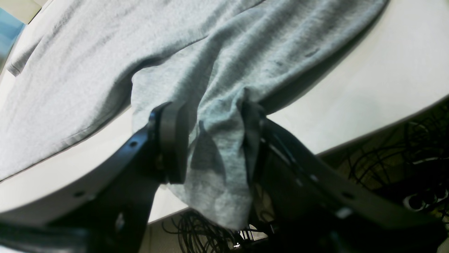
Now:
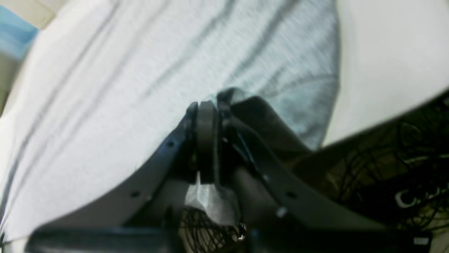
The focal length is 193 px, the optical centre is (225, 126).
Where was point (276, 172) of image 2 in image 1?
on the gripper
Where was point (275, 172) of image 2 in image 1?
on the gripper
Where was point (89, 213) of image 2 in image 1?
on the gripper
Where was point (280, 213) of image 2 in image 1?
on the gripper
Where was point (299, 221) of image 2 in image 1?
on the gripper
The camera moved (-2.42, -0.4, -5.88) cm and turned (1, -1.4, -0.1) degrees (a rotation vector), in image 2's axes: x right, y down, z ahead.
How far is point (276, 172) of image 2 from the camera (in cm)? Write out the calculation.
In image 1: it moves with the camera, so can't triangulate
Depth ≈ 6.8 cm
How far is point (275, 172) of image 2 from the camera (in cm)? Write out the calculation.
In image 1: it moves with the camera, so can't triangulate
Depth ≈ 6.8 cm
